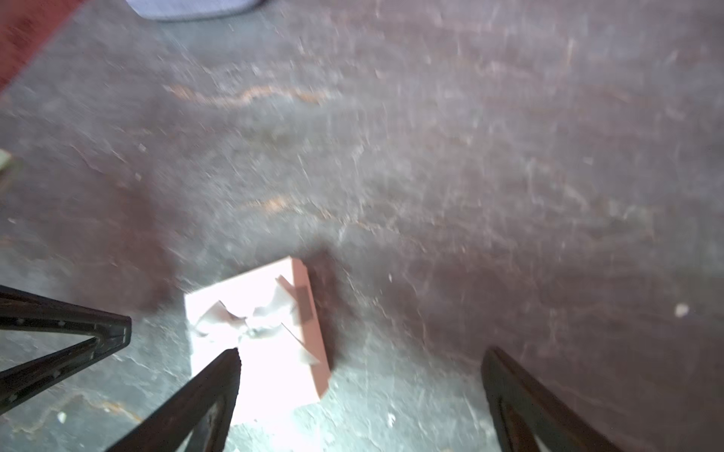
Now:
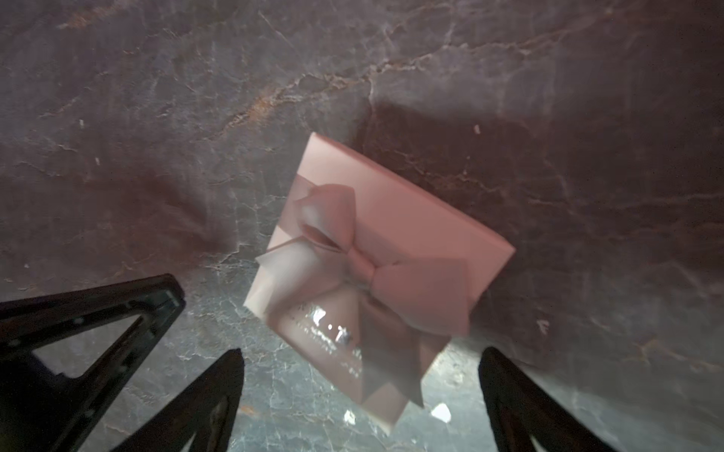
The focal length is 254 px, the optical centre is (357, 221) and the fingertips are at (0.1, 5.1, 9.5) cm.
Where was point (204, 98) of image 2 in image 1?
[241, 180]
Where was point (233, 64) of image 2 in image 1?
[270, 172]
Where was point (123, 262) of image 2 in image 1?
[111, 256]
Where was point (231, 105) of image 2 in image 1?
[257, 193]
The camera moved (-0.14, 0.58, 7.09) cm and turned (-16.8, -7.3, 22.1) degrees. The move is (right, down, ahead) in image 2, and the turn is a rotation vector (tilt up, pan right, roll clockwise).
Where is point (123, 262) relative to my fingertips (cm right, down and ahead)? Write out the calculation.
Same point in image 1: (111, 256)
Lens distortion: small
Corrected for the turn = (111, 256) rotated by (16.8, 7.3, -22.1) degrees = (188, 256)
Shift in x = 188 - 123 = 65 px
Pixels from centre = 188 - 357 = -169 px
Depth = (focal length × move right - pixels from centre × move ahead) / shift = (254 × (-0.14) - (-169) × 7.09) / 65 = (-35.56 - (-1198.21)) / 65 = 1162.65 / 65 = 17.9 cm
Right of the camera ≈ -16.5 cm
Down from the camera ≈ 2.7 cm
From the fingertips = (right, down, depth) - fingertips = (-16.5, 2.7, 17.9) - (0.1, 5.1, 9.5) = (-16.6, -2.4, 8.4) cm
Would closing now pinch that exact spot? no
